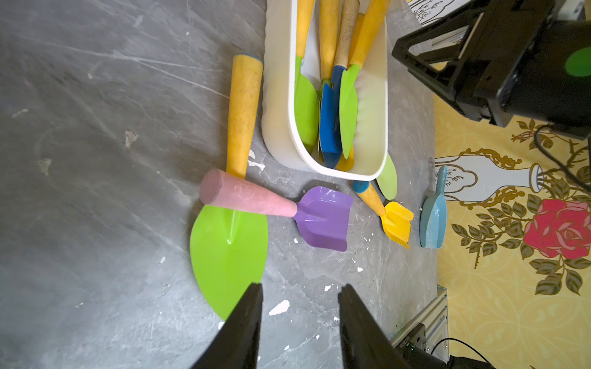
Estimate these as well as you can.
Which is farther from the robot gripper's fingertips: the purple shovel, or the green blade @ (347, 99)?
the green blade
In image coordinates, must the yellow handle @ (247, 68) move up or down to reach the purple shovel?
down
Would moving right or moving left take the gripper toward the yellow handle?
left
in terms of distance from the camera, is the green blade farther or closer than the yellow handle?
farther
